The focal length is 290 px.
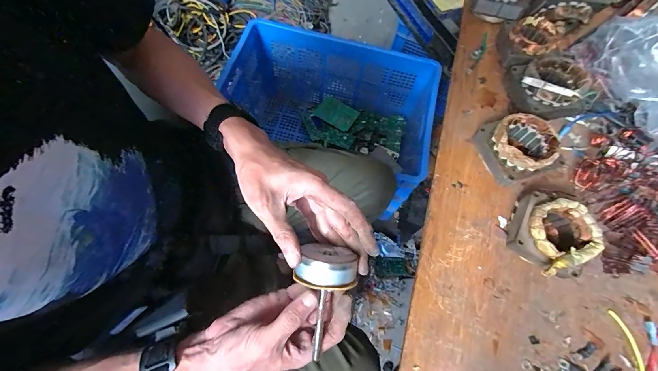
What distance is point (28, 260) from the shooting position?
21.8 cm

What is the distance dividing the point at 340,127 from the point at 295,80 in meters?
0.24

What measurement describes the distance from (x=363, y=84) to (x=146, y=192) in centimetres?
89.6

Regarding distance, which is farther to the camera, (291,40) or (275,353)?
(291,40)

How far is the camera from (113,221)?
0.950 feet

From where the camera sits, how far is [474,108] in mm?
428

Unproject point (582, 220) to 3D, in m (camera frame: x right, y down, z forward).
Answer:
(0.273, 0.038, 0.315)

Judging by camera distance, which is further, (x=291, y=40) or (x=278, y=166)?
(x=291, y=40)

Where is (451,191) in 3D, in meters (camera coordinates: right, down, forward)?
(0.159, 0.007, 0.382)

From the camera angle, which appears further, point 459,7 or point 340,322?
point 459,7

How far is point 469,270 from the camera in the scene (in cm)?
34.4

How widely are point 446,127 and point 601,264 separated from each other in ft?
0.80

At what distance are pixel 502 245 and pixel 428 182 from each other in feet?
2.53

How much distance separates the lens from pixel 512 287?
0.34 metres

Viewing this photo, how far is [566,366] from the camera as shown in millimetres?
306

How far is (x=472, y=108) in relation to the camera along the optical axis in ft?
1.41

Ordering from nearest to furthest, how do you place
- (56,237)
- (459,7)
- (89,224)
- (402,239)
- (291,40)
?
(56,237) → (89,224) → (459,7) → (291,40) → (402,239)

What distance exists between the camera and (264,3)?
1.37 meters

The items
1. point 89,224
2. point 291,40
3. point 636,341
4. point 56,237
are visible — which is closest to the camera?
point 56,237

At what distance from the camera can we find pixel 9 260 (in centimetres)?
20.2

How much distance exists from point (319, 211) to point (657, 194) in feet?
1.39

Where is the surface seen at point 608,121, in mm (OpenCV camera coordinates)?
(387, -89, 406)

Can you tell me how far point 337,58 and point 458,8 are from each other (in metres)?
0.39
